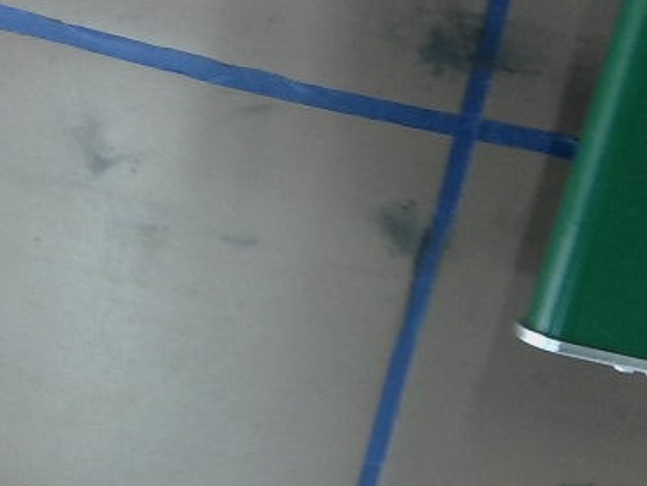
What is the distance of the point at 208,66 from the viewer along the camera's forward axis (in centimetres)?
36.9

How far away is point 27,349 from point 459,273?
0.21m

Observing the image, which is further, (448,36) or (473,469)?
(473,469)

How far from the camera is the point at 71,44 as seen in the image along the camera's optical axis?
0.36m

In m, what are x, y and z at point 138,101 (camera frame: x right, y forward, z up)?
(-0.086, 0.370, 0.066)

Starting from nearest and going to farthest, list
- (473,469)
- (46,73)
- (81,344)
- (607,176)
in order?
1. (607,176)
2. (46,73)
3. (81,344)
4. (473,469)

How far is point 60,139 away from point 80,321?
0.295ft

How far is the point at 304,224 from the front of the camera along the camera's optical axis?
1.285ft

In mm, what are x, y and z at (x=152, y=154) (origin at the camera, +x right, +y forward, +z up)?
(-80, 377, 42)

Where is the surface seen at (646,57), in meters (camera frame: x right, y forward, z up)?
(0.120, 0.316, 0.070)

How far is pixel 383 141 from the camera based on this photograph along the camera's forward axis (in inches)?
15.15

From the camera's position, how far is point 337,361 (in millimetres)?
410

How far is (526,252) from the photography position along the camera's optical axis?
1.324 ft

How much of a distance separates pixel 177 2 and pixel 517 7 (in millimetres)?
154

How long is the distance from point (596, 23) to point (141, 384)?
0.27m

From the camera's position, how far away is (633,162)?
32.6 centimetres

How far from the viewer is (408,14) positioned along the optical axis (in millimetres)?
372

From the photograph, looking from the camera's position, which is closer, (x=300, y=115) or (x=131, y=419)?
(x=300, y=115)

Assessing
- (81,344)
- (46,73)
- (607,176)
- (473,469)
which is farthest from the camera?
(473,469)

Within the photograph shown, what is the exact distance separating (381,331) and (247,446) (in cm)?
9.0

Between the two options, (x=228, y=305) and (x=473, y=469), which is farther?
(x=473, y=469)

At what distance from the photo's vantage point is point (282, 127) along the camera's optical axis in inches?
14.94

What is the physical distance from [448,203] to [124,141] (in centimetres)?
15.6
